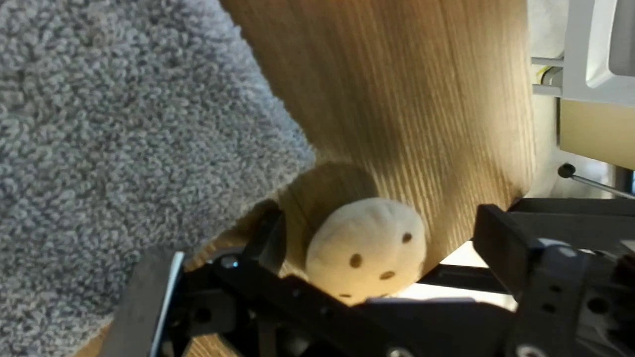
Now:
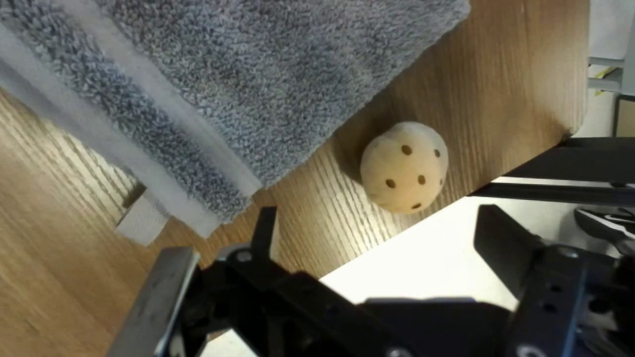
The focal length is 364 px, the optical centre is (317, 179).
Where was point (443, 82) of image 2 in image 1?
[365, 167]
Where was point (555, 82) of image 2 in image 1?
[500, 142]
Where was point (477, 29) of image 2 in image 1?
[400, 101]
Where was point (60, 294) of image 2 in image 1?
out of view
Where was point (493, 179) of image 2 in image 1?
[441, 259]
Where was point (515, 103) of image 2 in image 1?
[457, 174]
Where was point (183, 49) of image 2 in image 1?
out of view
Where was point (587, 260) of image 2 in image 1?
on the gripper
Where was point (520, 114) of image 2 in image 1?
[464, 184]
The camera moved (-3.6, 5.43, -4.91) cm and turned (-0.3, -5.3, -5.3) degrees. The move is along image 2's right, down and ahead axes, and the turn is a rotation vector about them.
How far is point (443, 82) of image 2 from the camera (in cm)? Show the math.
Same point in image 1: (365, 167)
Lens distortion: small
With the camera's turn undone = (365, 167) rotated by (0.3, 5.3, 5.3) degrees = (401, 171)
Parallax in y = 171 − 82 = 89 px
Pixels from centre = 171 − 179 = -8 px
Depth = (focal length × move down − pixels from centre × move ahead) ÷ parallax = (364 × 5.43 − (-8) × (-4.91)) ÷ 89 = (1976.52 − 39.28) ÷ 89 = 1937.24 ÷ 89 = 21.8 cm
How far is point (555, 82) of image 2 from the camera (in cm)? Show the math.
Same point in image 1: (500, 142)
Lens distortion: small
With the camera's turn undone = (500, 142) rotated by (0.3, 5.3, 5.3) degrees = (547, 158)
Parallax in y = 158 − 82 = 76 px
Pixels from centre = 158 − 179 = -21 px
Depth = (focal length × move down − pixels from centre × move ahead) ÷ parallax = (364 × 5.43 − (-21) × (-4.91)) ÷ 76 = (1976.52 − 103.11) ÷ 76 = 1873.41 ÷ 76 = 24.7 cm
